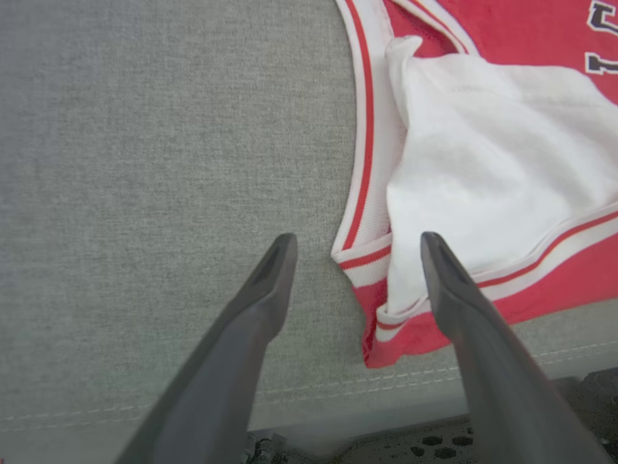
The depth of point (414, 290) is 0.125 m.
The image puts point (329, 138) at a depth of 0.139 m.
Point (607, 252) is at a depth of 0.134 m.
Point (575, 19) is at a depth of 0.150 m.
